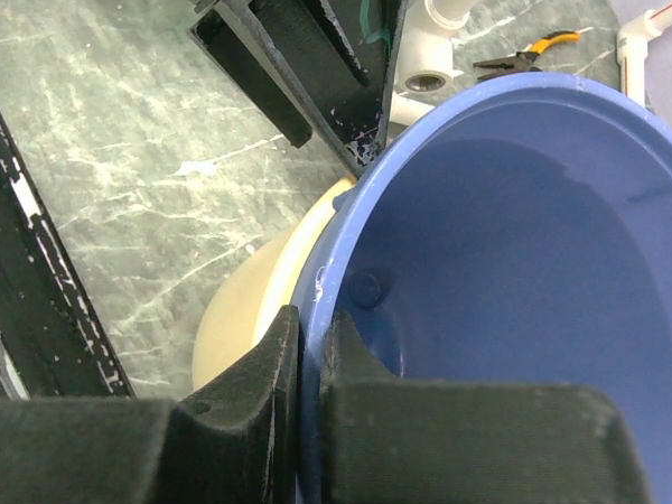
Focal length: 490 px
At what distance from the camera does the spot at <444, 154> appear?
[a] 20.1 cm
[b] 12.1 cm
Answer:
[a]
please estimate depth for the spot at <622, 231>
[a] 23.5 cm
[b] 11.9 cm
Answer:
[a]
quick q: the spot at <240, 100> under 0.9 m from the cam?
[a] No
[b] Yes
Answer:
[b]
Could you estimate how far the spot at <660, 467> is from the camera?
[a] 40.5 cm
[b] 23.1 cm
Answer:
[b]
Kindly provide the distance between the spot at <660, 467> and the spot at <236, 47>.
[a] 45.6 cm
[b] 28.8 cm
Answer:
[b]
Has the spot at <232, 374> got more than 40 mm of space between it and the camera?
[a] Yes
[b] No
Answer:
[a]
